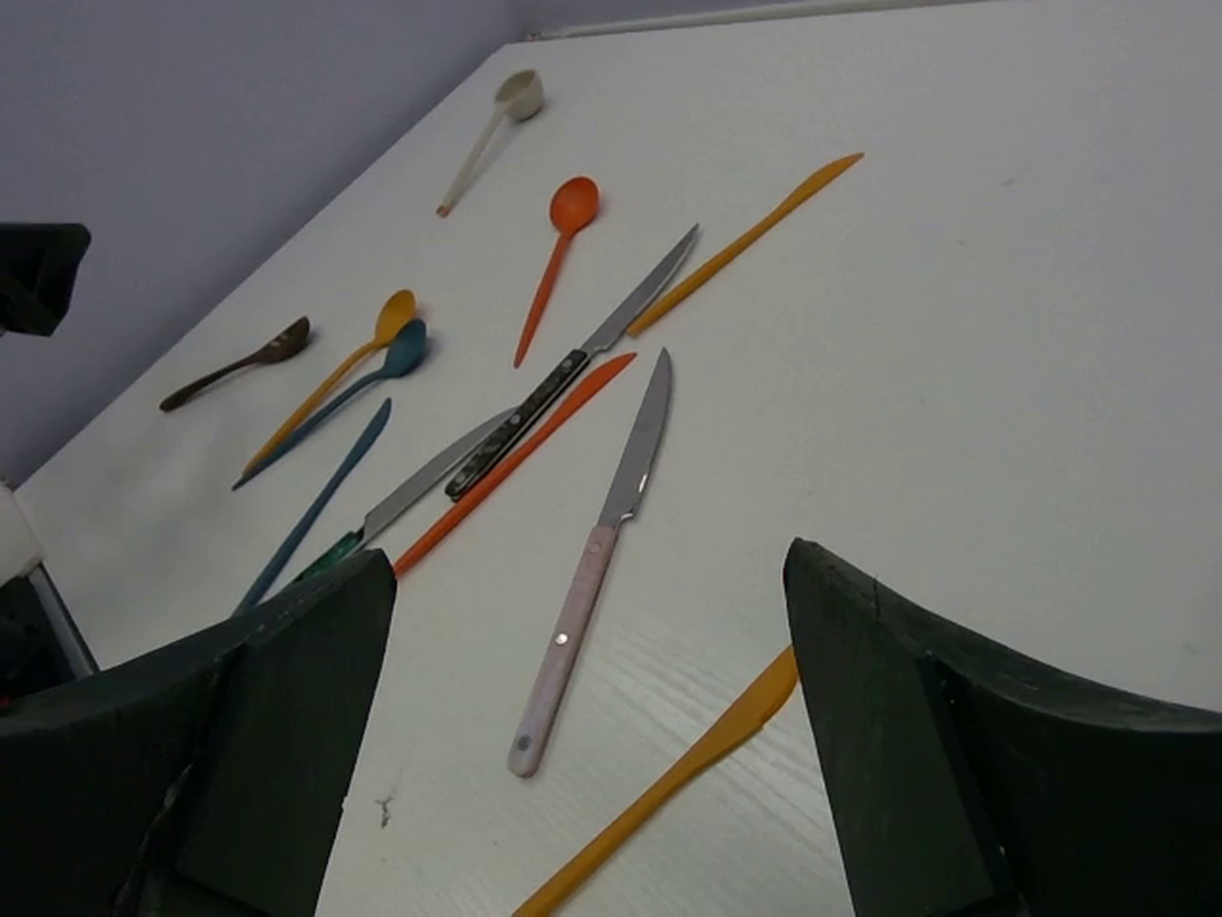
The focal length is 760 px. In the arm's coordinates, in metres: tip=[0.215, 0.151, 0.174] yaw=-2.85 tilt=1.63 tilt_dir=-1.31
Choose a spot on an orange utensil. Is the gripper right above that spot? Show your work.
Orange utensil: pixel (575, 201)
Spot straight below the gripper: (776, 808)
Offset right in the picture ≈ -0.073 m
Offset up in the picture ≈ 0.415 m
Picture right, in the arm's axes = (cos(yaw), sin(yaw)) = (cos(-2.85), sin(-2.85)) = (-0.958, -0.287)
Picture up, in the arm's axes = (-sin(yaw), cos(yaw)) = (0.287, -0.958)
Move = offset right × picture right + offset up × picture up = -0.073 × (-0.958, -0.287) + 0.415 × (0.287, -0.958) = (0.189, -0.377) m
Goal = tip + move = (0.215, 0.151) + (0.189, -0.377) = (0.404, -0.226) m
Length of the move = √(0.189² + (-0.377)²) = 0.422 m
Lined up (within 0.02 m)? 0.422 ≥ 0.02, so no
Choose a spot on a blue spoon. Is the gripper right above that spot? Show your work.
Blue spoon: pixel (405, 354)
Spot straight below the gripper: (776, 808)
Offset right in the picture ≈ -0.201 m
Offset up in the picture ≈ 0.318 m
Picture right, in the arm's axes = (cos(yaw), sin(yaw)) = (cos(-2.85), sin(-2.85)) = (-0.958, -0.287)
Picture up, in the arm's axes = (-sin(yaw), cos(yaw)) = (0.287, -0.958)
Move = offset right × picture right + offset up × picture up = -0.201 × (-0.958, -0.287) + 0.318 × (0.287, -0.958) = (0.284, -0.247) m
Goal = tip + move = (0.215, 0.151) + (0.284, -0.247) = (0.499, -0.096) m
Length of the move = √(0.284² + (-0.247)²) = 0.376 m
Lined up (within 0.02 m)? 0.376 ≥ 0.02, so no
